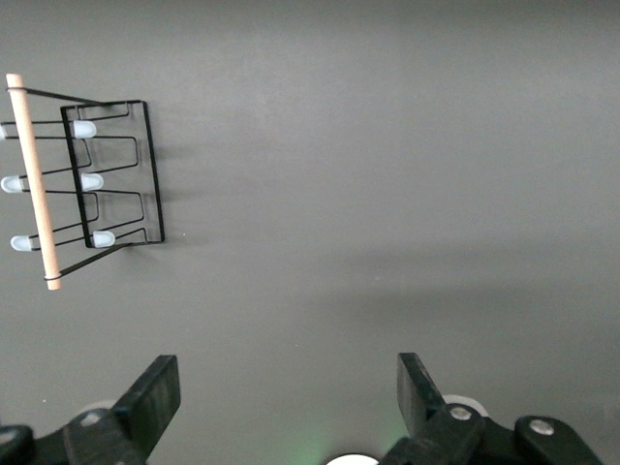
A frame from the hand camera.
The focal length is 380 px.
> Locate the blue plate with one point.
not visible
> Where in the image can you see the smooth pale wooden rod?
<33, 179>
> Which one is more distant from the lens: the spot at pixel <424, 66> or the spot at pixel <112, 264>?
the spot at pixel <112, 264>
> Camera distance of the spot at pixel <601, 117>?
562 millimetres
